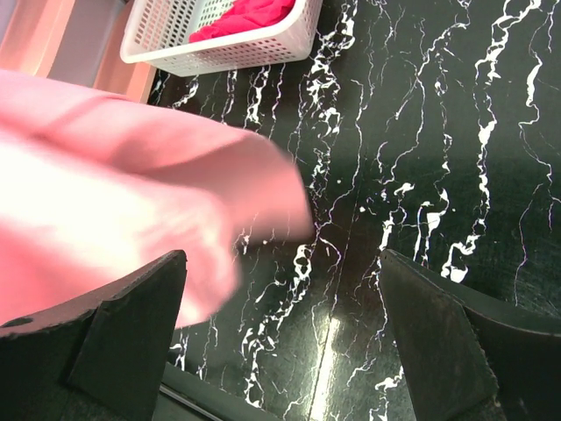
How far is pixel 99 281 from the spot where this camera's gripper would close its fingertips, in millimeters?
128

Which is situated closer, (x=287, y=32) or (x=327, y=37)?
(x=287, y=32)

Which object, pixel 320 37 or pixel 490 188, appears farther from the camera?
pixel 320 37

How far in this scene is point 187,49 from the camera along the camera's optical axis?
1.588 feet

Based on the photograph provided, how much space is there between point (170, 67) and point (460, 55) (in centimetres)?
44.2

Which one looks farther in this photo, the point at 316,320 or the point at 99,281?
the point at 316,320

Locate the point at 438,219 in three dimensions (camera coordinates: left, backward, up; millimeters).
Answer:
(-166, -366, -6)

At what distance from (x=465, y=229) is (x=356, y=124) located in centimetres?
18.5

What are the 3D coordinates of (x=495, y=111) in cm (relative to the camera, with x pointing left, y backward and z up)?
(-22.9, -36.7, 11.1)

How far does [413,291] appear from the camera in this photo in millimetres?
112

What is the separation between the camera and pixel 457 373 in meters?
0.08

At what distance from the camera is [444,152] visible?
1.252ft

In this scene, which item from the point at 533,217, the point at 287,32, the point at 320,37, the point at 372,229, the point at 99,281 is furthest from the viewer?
the point at 320,37

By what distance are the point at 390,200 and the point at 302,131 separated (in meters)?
0.16

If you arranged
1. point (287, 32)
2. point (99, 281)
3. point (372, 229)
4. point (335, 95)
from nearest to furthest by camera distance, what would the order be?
1. point (99, 281)
2. point (372, 229)
3. point (287, 32)
4. point (335, 95)

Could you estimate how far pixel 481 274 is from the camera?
1.097ft

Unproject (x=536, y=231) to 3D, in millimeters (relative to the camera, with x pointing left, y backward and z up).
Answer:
(-240, -322, -16)

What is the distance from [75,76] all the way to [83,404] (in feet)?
2.67

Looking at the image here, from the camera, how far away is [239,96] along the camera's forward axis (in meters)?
0.56

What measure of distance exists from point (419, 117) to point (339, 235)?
0.17 meters

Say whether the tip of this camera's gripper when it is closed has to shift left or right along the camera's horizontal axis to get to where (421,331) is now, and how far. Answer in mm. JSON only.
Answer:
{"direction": "right", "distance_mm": 44}

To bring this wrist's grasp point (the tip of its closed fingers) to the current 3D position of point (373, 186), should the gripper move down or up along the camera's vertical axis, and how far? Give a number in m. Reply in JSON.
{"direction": "up", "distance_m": 0.053}

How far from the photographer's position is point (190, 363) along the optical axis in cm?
46.8

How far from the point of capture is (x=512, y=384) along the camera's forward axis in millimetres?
64

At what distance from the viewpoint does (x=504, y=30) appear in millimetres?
385

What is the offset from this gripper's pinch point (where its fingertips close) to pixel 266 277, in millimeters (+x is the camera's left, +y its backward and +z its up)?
(22, -298, -63)

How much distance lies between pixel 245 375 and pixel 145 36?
57.1cm
